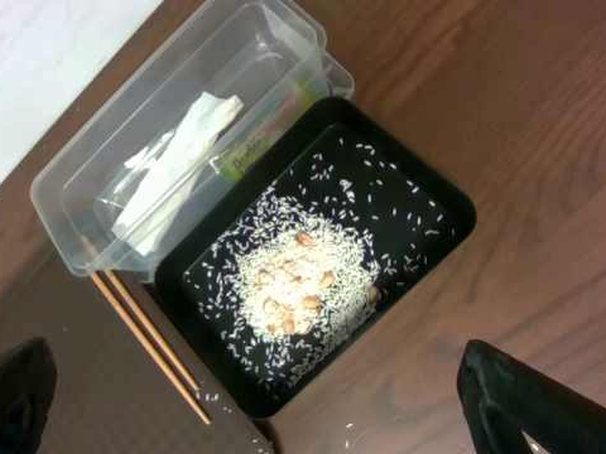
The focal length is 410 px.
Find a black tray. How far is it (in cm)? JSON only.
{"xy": [413, 194], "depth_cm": 38.7}
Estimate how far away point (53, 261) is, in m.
0.529
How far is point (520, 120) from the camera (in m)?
0.367
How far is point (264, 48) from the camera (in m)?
0.470
